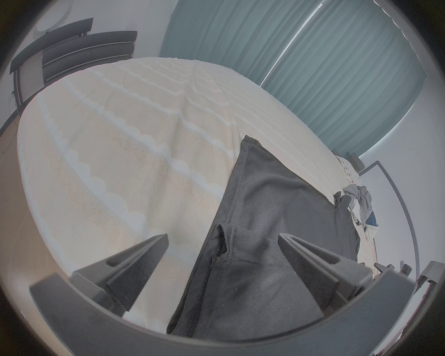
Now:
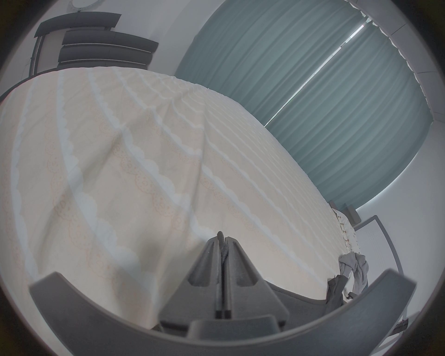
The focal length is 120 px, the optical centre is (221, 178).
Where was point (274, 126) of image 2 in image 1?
[270, 85]
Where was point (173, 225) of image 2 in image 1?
[230, 133]
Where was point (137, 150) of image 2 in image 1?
[196, 104]
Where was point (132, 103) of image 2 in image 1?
[170, 81]
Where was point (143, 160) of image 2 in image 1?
[202, 109]
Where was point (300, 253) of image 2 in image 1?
[303, 165]
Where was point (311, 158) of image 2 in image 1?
[309, 111]
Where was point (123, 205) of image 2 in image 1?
[206, 125]
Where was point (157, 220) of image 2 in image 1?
[223, 131]
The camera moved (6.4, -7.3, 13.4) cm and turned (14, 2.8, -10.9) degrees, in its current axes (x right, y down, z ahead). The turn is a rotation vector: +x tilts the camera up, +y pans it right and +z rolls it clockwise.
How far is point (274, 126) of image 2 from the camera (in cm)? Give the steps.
Same point in image 1: (270, 85)
Lens distortion: too large to triangulate
Depth by eye ≈ 122.7 cm
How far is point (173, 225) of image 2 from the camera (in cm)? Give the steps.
Same point in image 1: (230, 133)
Lens distortion: too large to triangulate
Depth by eye ≈ 10.7 cm
